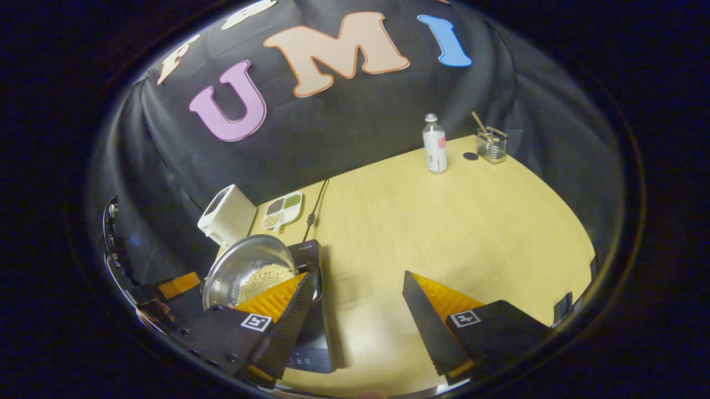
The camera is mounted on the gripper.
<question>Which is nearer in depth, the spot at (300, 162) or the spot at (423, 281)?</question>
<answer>The spot at (423, 281)</answer>
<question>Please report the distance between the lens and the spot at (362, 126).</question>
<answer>About 48.0 centimetres</answer>
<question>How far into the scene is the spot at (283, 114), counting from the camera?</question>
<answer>About 41.7 centimetres</answer>
